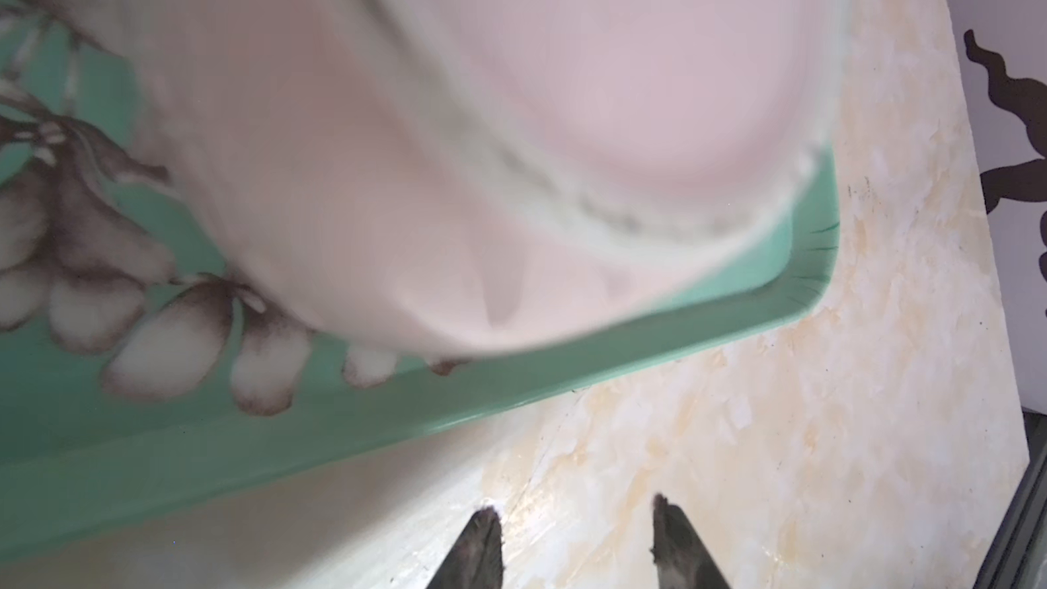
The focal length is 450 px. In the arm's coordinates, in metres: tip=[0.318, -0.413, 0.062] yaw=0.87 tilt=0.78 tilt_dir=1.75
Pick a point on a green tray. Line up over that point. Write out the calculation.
Green tray: pixel (57, 461)
Spot straight below the gripper: (490, 480)
Error right in the image ≈ -0.090 m
Error up in the image ≈ 0.018 m
Image right, in the arm's axes = (cos(yaw), sin(yaw)) = (cos(0.87), sin(0.87)) = (0.645, 0.764)
Image up, in the arm's axes = (-sin(yaw), cos(yaw)) = (-0.764, 0.645)
Move = error right × image right + error up × image up = -0.090 × (0.645, 0.764) + 0.018 × (-0.764, 0.645) = (-0.072, -0.057) m
New position = tip + move = (0.318, -0.413) + (-0.072, -0.057) = (0.246, -0.470) m
Distance to move = √((-0.072)² + (-0.057)²) = 0.092 m
Lined up before moving (within 0.02 m)? 0.092 ≥ 0.02, so no
